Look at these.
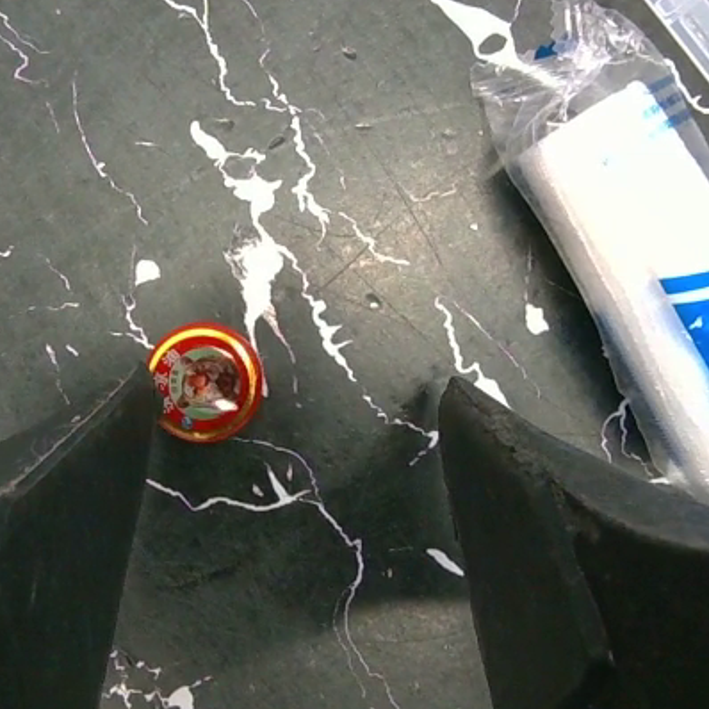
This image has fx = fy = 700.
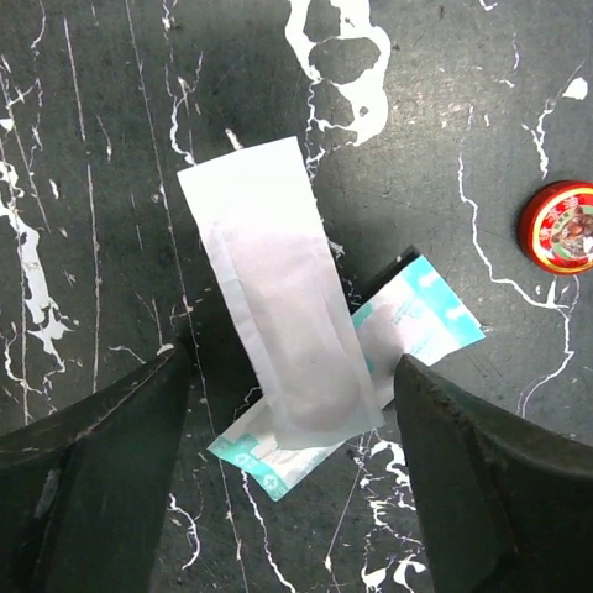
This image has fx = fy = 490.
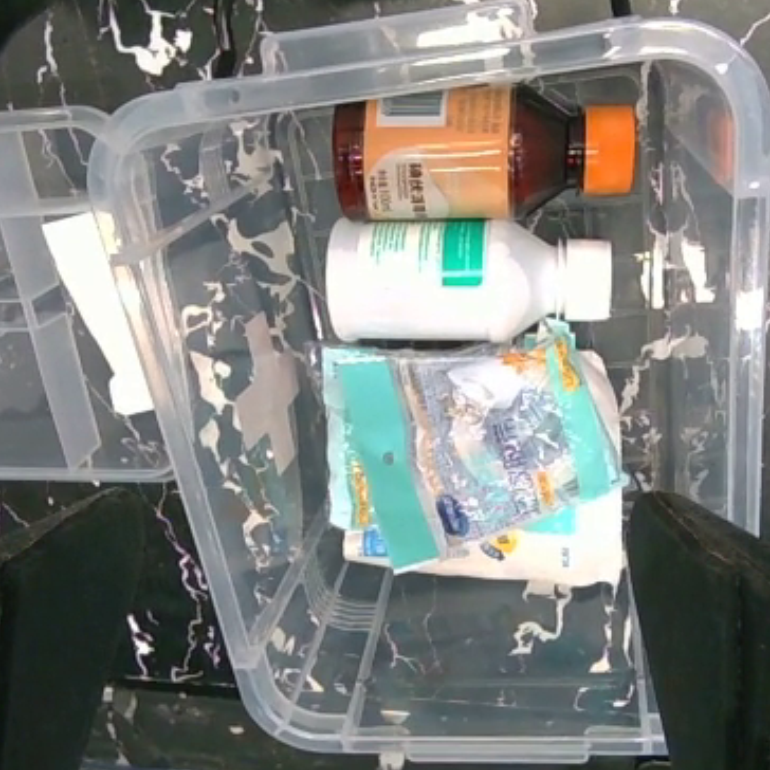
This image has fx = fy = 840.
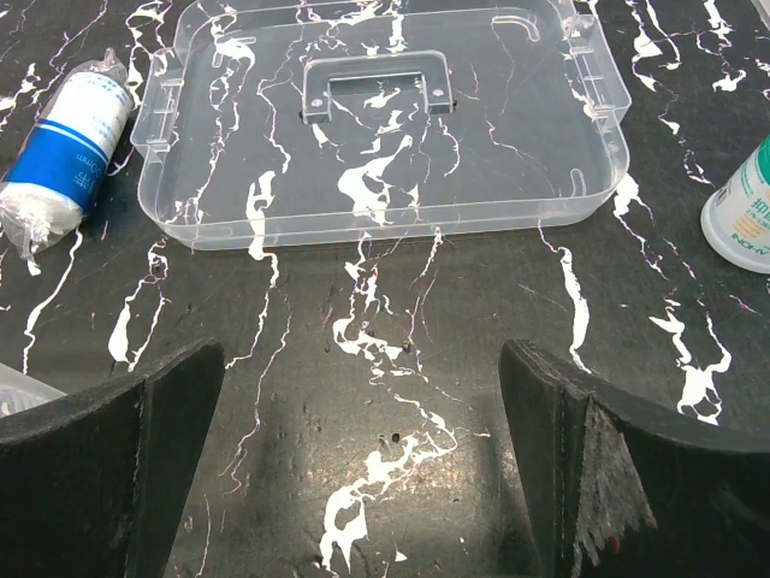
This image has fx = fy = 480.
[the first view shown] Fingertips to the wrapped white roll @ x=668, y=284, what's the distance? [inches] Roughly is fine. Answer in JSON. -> {"answer_in": 3}
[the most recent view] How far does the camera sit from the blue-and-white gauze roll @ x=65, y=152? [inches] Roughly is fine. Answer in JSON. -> {"answer_in": 9}
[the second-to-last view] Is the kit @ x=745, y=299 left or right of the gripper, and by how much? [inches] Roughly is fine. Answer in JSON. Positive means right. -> {"right_in": 3}
